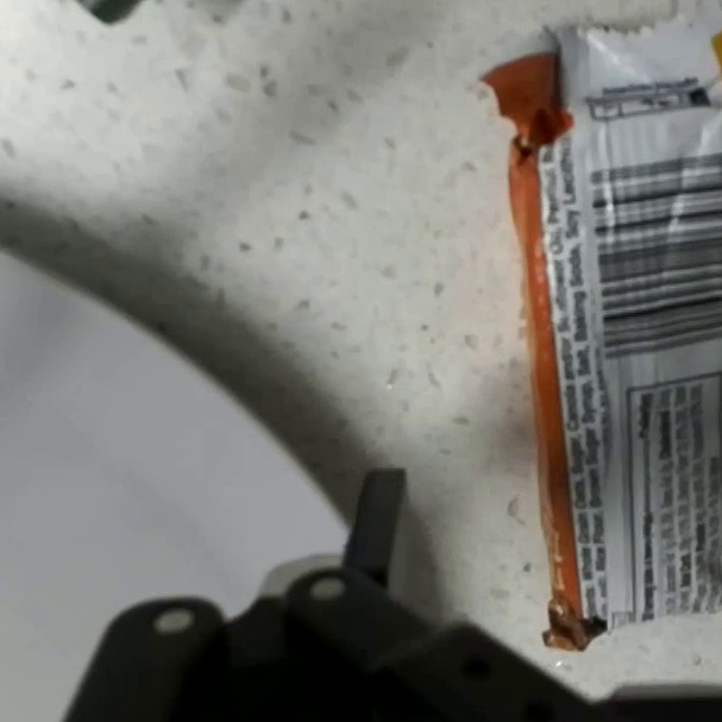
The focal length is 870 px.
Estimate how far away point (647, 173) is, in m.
0.14
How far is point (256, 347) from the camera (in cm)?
17.3
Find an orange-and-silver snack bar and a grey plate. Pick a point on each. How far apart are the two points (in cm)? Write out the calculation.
Orange-and-silver snack bar: at (644, 339), depth ≈ 14.9 cm
Grey plate: at (7, 493), depth ≈ 17.8 cm
Difference in the image plane ≈ 12.9 cm
Depth difference = 17.8 − 14.9 = 2.9 cm
Distance = √(difference in the image plane² + depth difference²) = √(12.9² + 2.9²) = 13.2 cm
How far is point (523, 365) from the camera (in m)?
0.18
